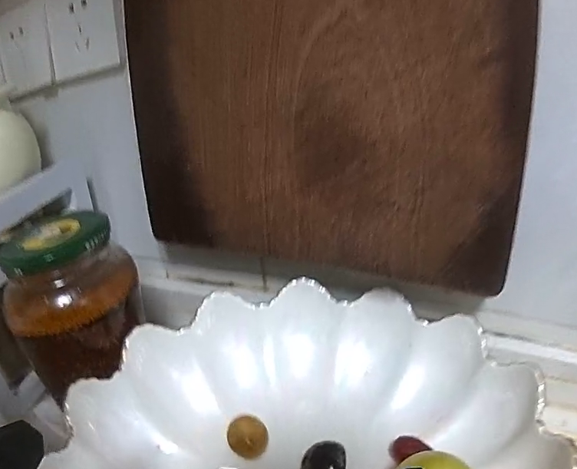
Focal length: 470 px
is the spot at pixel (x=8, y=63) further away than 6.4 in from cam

Yep.

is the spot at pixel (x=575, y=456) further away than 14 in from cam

Nope.

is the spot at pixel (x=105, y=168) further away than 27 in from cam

Nope.

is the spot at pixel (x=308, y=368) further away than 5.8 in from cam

Yep.

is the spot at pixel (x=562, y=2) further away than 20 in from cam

Nope.

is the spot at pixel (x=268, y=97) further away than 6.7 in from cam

Yep.

